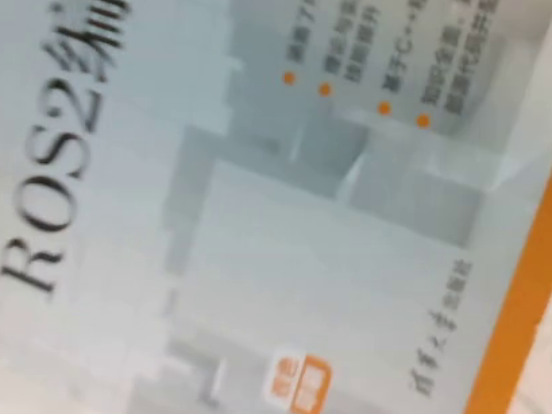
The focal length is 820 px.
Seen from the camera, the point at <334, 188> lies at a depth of one hundred eighty-three millimetres.
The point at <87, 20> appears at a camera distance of one hundred ninety-seven millimetres.
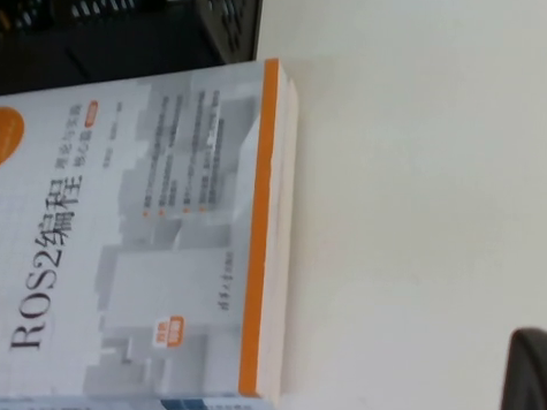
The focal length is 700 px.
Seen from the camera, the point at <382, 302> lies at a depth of three hundred fifty millimetres.
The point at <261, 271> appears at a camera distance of three hundred thirty-four millimetres.
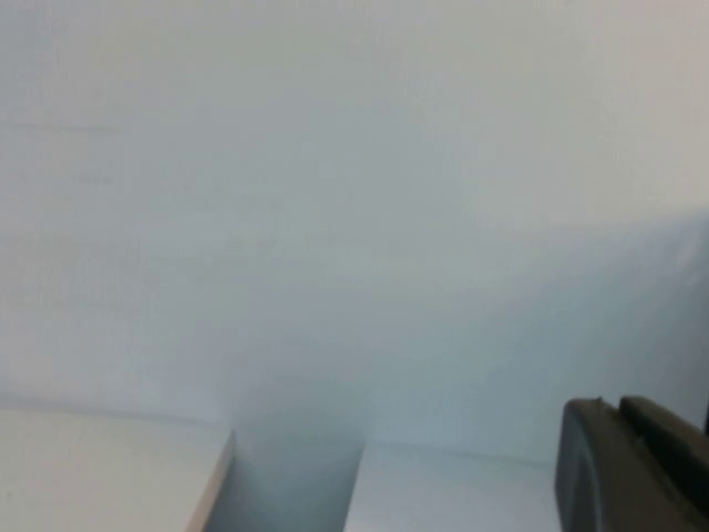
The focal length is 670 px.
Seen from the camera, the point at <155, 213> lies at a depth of five hundred ninety-two millimetres.
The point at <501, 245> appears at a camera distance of five hundred seventy-three millimetres.
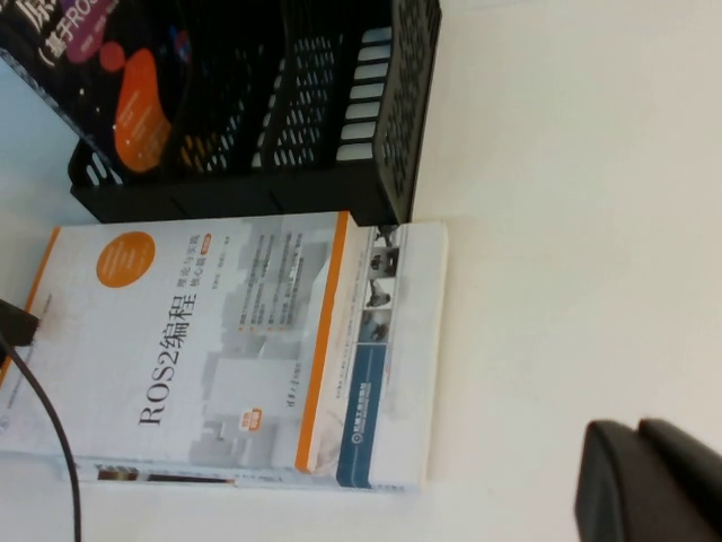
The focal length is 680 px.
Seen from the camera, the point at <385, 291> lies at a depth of four hundred seventy-six millimetres.
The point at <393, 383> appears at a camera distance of four hundred forty-one millimetres.
